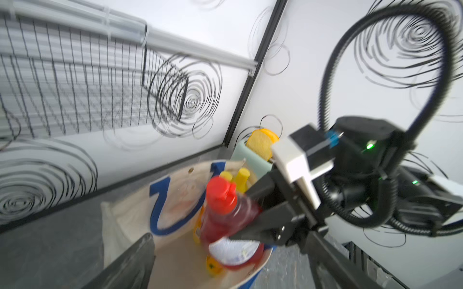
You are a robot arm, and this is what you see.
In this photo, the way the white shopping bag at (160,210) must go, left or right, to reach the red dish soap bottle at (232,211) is right.
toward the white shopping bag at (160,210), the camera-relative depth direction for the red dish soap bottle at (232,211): farther
